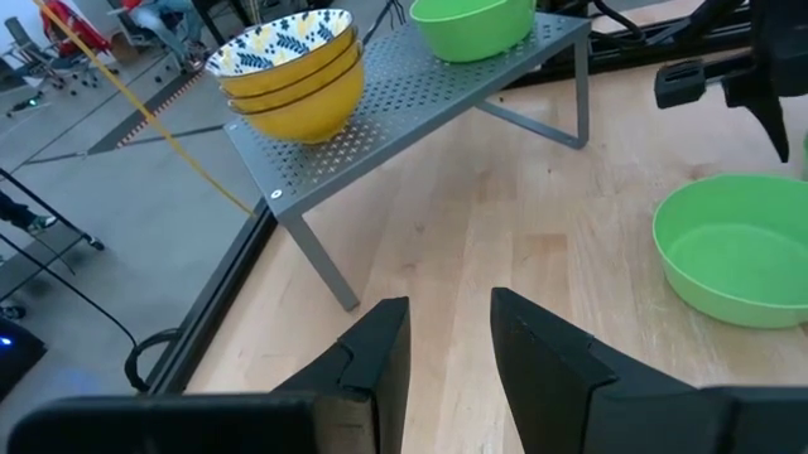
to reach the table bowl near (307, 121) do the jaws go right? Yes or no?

no

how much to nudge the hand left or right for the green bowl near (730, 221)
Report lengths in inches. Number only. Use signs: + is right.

9.5

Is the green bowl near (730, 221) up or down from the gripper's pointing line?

down

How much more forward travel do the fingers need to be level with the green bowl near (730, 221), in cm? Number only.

20.4

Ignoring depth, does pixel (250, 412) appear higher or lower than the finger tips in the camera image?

lower

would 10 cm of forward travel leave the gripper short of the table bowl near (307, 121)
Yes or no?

yes

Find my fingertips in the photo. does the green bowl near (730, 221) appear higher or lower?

higher

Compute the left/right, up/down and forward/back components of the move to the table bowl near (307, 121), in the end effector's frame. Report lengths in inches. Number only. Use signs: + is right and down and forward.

-3.4, -1.1, 8.7

